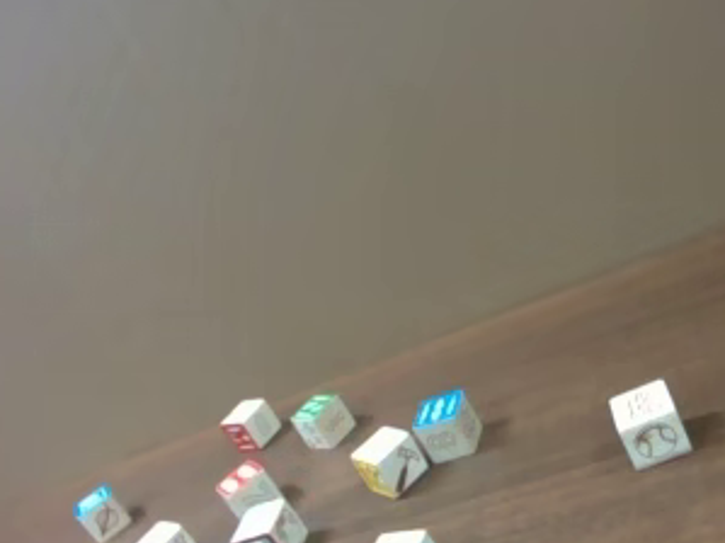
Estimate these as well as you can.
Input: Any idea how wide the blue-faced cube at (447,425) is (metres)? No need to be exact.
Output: Roughly 0.04 metres
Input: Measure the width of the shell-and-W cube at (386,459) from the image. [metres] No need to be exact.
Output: Roughly 0.04 metres
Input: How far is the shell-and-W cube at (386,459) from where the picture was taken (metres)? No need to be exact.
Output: Roughly 0.47 metres
